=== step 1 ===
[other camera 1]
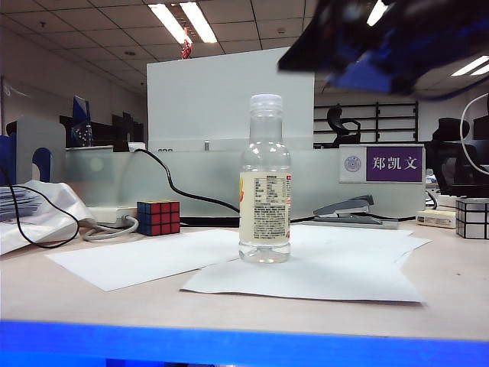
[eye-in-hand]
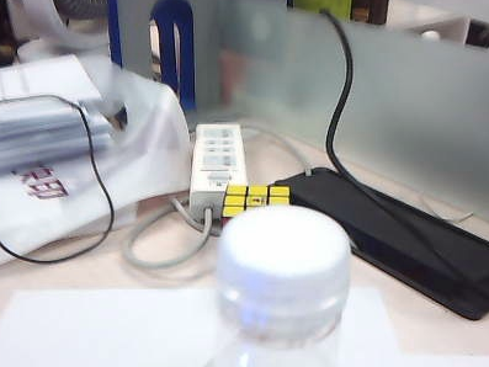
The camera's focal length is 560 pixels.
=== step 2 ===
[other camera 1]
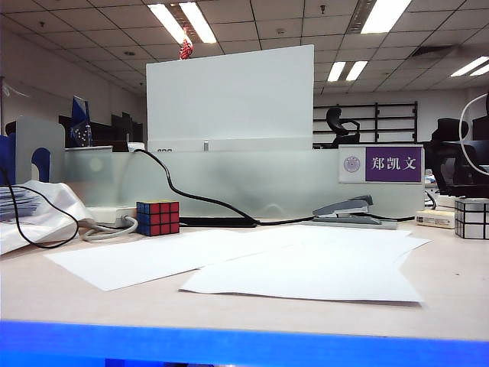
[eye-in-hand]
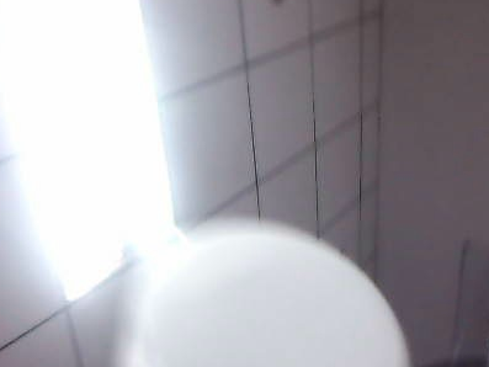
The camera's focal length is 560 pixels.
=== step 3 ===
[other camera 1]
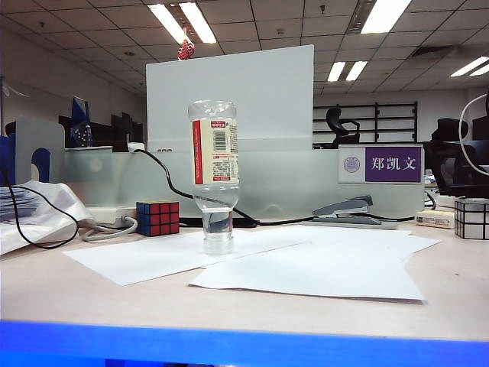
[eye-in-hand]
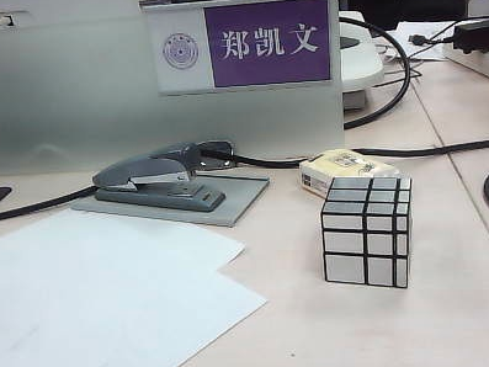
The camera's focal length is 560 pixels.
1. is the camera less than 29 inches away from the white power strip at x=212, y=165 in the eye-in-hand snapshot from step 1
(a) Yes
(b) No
a
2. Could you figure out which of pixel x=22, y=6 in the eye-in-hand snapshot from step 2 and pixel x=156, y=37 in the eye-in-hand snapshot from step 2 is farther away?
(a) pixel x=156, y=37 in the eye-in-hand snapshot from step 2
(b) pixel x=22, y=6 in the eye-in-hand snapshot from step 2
a
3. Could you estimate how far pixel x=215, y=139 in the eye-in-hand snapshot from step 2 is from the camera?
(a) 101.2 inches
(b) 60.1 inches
a
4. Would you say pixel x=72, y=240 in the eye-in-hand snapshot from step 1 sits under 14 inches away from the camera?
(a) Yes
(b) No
b
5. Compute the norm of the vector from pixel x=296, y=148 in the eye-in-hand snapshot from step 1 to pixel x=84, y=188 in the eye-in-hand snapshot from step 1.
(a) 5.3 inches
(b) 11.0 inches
b
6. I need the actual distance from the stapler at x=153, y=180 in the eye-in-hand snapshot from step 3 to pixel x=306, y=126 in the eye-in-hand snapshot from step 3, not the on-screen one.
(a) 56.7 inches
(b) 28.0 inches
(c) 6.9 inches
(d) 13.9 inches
c
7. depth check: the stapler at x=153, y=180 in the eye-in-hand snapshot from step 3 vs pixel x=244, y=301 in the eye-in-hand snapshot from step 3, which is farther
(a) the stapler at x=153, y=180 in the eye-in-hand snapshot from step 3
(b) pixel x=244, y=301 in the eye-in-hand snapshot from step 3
a
